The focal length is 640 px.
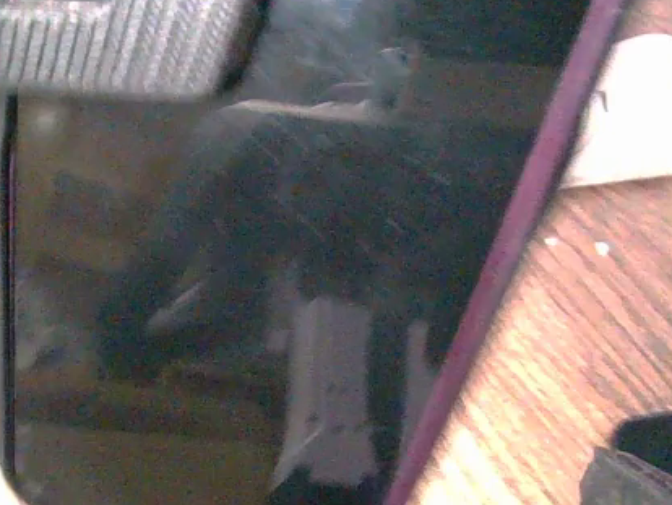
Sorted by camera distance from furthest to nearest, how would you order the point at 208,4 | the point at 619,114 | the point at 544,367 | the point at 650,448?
the point at 619,114
the point at 544,367
the point at 650,448
the point at 208,4

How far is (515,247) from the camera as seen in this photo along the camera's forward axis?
80 mm

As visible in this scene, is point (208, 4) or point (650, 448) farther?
point (650, 448)

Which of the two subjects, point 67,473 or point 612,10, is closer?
point 612,10

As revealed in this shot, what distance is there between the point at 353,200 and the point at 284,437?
0.041 metres

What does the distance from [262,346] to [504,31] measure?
53 millimetres

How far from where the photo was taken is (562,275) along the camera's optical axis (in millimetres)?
297

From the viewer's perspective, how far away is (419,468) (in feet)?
0.315

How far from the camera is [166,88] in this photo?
0.233 feet

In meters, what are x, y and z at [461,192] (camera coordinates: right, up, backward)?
(0.015, 0.007, -0.079)

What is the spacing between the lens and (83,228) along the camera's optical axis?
9.1cm

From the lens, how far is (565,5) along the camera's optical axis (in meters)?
0.069

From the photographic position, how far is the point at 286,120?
0.261 feet

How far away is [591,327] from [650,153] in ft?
0.283

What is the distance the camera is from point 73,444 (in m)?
0.109

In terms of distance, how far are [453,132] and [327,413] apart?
0.149 feet

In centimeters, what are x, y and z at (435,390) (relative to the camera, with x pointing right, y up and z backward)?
(1.4, -1.9, -9.0)

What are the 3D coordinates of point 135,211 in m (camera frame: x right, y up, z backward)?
(-0.029, 0.006, -0.088)

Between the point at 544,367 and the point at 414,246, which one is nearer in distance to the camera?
the point at 414,246

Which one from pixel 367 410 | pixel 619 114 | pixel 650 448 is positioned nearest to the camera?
pixel 367 410

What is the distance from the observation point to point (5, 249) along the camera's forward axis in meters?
0.096

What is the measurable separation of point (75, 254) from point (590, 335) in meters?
0.245
